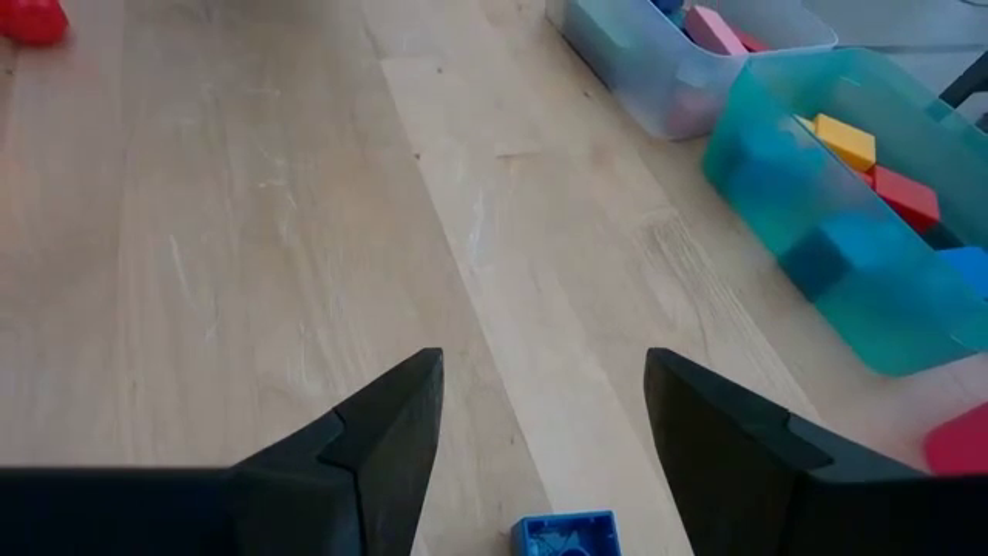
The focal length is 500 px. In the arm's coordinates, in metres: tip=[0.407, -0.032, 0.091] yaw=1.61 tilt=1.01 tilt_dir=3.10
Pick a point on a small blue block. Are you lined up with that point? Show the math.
Small blue block: pixel (965, 254)
Where the gripper would land if lowered vertically: (491, 487)
Error right in the image ~ 0.253 m
Error up in the image ~ 0.122 m
Image right, in the arm's axes = (cos(yaw), sin(yaw)) = (cos(1.61), sin(1.61)) = (-0.039, 0.999)
Image up, in the arm's axes = (-sin(yaw), cos(yaw)) = (-0.999, -0.039)
Move = error right * image right + error up * image up = 0.253 * (-0.039, 0.999) + 0.122 * (-0.999, -0.039) = (-0.132, 0.248) m
New position = tip + move = (0.407, -0.032) + (-0.132, 0.248) = (0.275, 0.216) m
Length of the move = sqrt((-0.132)**2 + 0.248**2) = 0.281 m
Lined up (within 0.02 m)? 0.281 >= 0.02, so no
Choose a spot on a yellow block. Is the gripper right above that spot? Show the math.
Yellow block: pixel (849, 141)
Where the gripper would land if lowered vertically: (491, 487)
Error right in the image ~ 0.222 m
Error up in the image ~ 0.209 m
Image right, in the arm's axes = (cos(yaw), sin(yaw)) = (cos(1.61), sin(1.61)) = (-0.039, 0.999)
Image up, in the arm's axes = (-sin(yaw), cos(yaw)) = (-0.999, -0.039)
Move = error right * image right + error up * image up = 0.222 * (-0.039, 0.999) + 0.209 * (-0.999, -0.039) = (-0.217, 0.214) m
New position = tip + move = (0.407, -0.032) + (-0.217, 0.214) = (0.190, 0.182) m
Length of the move = sqrt((-0.217)**2 + 0.214**2) = 0.305 m
Lined up (within 0.02 m)? 0.305 >= 0.02, so no
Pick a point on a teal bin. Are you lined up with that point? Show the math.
Teal bin: pixel (903, 308)
Where the gripper would land if lowered vertically: (491, 487)
Error right in the image ~ 0.188 m
Error up in the image ~ 0.078 m
Image right, in the arm's axes = (cos(yaw), sin(yaw)) = (cos(1.61), sin(1.61)) = (-0.039, 0.999)
Image up, in the arm's axes = (-sin(yaw), cos(yaw)) = (-0.999, -0.039)
Move = error right * image right + error up * image up = 0.188 * (-0.039, 0.999) + 0.078 * (-0.999, -0.039) = (-0.085, 0.185) m
New position = tip + move = (0.407, -0.032) + (-0.085, 0.185) = (0.322, 0.153) m
Length of the move = sqrt((-0.085)**2 + 0.185**2) = 0.204 m
Lined up (within 0.02 m)? 0.204 >= 0.02, so no
